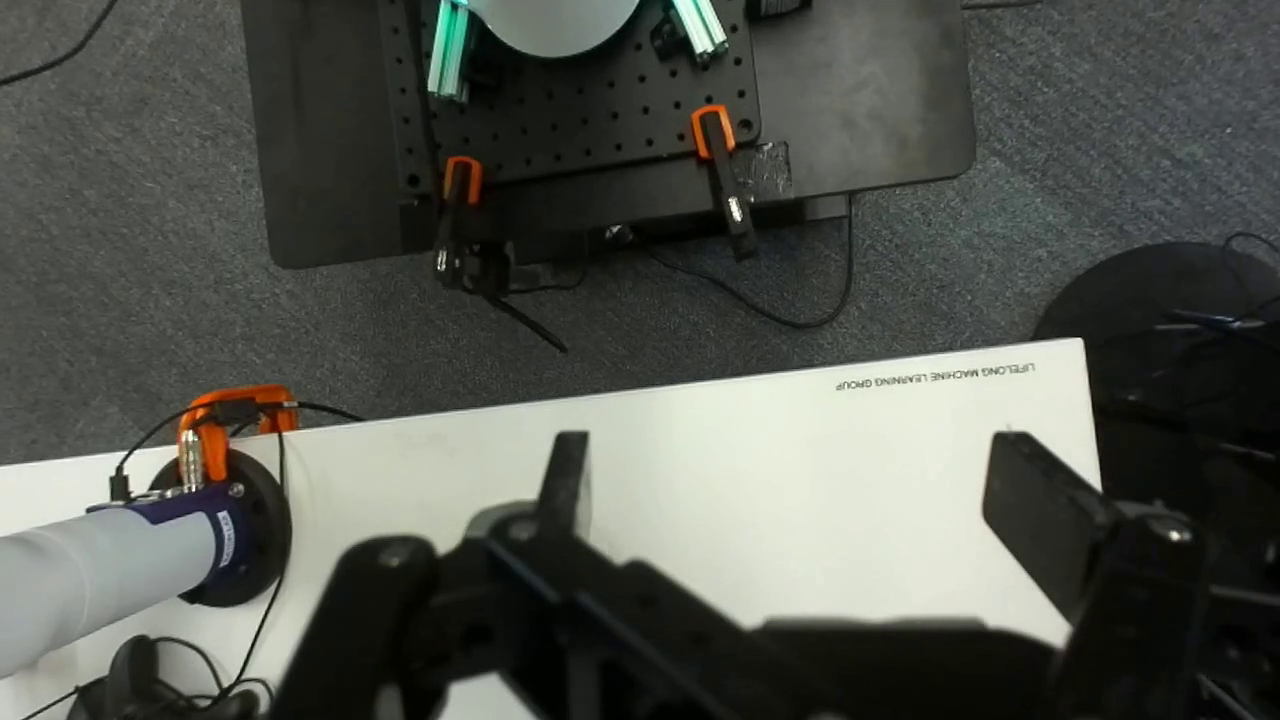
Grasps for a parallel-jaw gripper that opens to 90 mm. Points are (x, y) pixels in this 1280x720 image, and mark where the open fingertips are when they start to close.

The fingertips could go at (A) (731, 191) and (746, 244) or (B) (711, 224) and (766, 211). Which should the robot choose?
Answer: B

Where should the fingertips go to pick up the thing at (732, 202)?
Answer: [[702, 177], [746, 165]]

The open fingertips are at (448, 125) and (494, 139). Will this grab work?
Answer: No

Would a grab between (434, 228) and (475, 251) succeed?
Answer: Yes

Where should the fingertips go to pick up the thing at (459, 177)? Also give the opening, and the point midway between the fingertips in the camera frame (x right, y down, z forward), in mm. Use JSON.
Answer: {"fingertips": [[430, 213], [476, 224]], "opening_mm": 42, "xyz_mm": [-158, -120, 615]}

